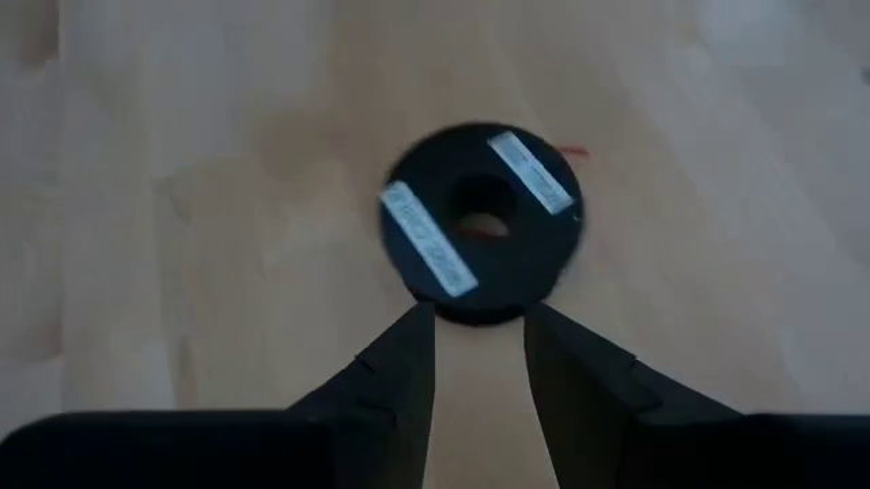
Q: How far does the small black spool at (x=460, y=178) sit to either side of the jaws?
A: Looks like 0.4 centimeters to the left.
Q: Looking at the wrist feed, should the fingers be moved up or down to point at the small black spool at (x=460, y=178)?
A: It's up.
